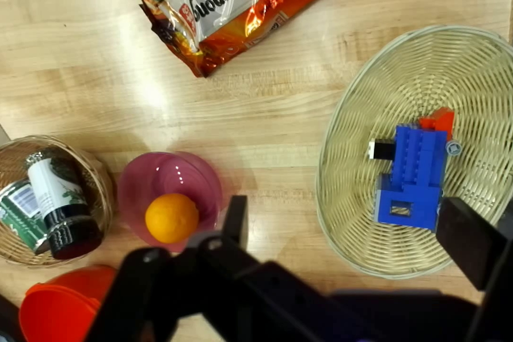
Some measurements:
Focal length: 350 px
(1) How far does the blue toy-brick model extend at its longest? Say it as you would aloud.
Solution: Eighty-six millimetres
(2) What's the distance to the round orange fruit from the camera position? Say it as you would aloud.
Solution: Three hundred sixty-two millimetres
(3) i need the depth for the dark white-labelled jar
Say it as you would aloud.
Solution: Three hundred seventy-eight millimetres
